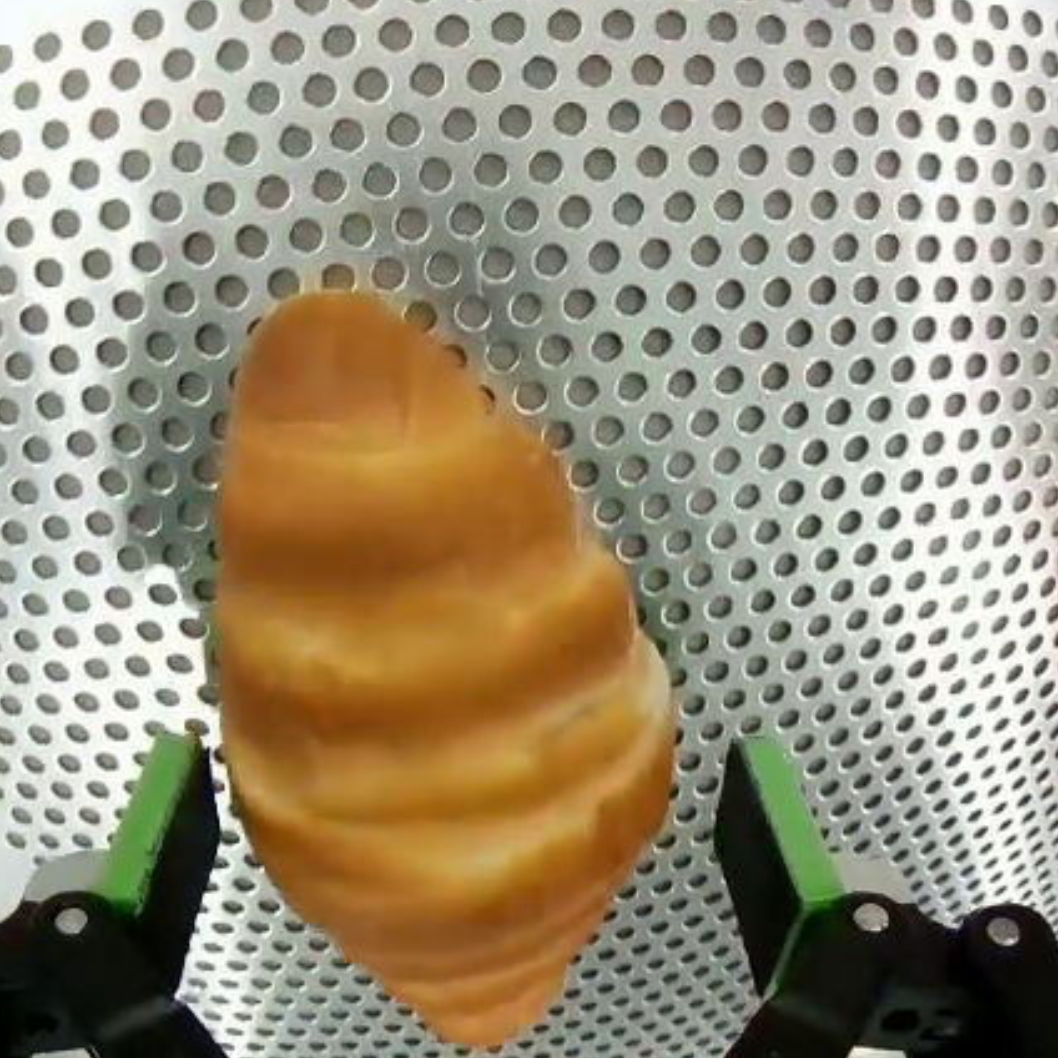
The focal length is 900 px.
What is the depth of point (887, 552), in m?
0.157
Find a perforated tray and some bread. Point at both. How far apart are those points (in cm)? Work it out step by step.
Perforated tray: pixel (839, 208), depth ≈ 13.2 cm
Bread: pixel (450, 714), depth ≈ 11.1 cm
Gap in the image plane ≈ 9.6 cm
Depth gap = 13.2 - 11.1 = 2.1 cm
Distance = √(gap in the image plane² + depth gap²) = √(9.6² + 2.1²) = 9.8 cm
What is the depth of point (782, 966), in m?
0.097
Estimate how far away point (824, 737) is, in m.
0.172
